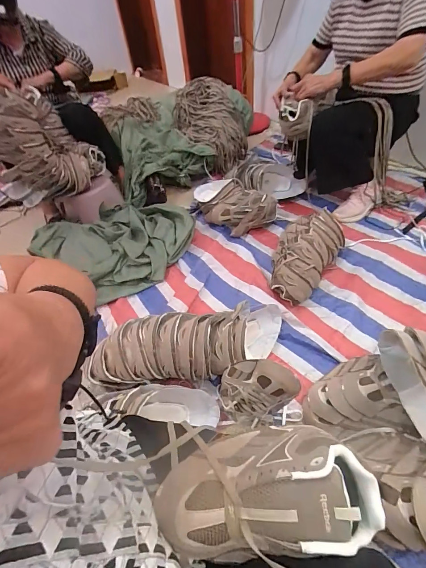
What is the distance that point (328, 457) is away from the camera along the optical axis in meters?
0.328

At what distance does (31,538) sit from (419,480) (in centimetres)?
62.8

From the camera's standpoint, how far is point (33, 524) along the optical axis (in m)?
0.195

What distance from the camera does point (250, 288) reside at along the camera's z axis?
3.496 feet

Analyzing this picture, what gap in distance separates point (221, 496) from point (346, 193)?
1.305m

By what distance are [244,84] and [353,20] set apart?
53.91 inches

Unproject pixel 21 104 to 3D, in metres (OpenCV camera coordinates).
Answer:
(-0.661, -0.620, 1.031)

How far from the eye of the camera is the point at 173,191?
1.596 metres

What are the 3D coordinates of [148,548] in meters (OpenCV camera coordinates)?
(-0.062, 0.252, 0.284)

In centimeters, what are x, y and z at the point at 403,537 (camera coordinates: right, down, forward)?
(32.4, 43.0, 50.7)

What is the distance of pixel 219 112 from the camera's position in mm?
1556

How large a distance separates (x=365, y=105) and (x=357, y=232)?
478 millimetres

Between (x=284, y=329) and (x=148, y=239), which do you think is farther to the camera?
(x=148, y=239)

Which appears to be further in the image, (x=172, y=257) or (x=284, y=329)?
(x=172, y=257)

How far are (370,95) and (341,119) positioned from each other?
11.6 centimetres

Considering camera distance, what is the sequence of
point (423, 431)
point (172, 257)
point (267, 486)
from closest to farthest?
point (267, 486) < point (423, 431) < point (172, 257)

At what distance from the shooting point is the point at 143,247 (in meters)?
1.251

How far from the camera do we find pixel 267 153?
5.823 feet

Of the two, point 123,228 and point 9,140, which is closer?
point 9,140

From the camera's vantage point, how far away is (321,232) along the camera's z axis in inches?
41.52

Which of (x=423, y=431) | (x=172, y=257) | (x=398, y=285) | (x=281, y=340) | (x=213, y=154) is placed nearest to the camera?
(x=423, y=431)

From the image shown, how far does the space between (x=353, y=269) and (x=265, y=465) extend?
91.0 centimetres

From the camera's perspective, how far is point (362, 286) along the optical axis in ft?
3.366
